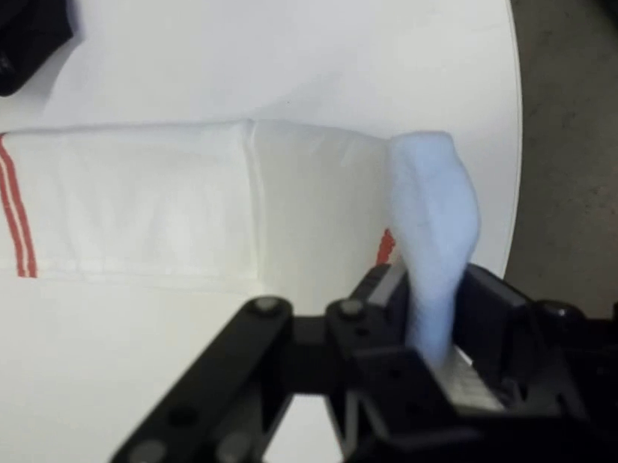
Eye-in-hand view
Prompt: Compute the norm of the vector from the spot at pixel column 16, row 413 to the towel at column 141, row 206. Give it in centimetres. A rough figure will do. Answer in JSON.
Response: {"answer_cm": 32}

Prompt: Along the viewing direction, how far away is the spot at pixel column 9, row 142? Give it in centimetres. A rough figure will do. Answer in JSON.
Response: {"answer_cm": 50}

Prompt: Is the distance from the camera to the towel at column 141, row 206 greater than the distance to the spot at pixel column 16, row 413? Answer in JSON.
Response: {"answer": false}

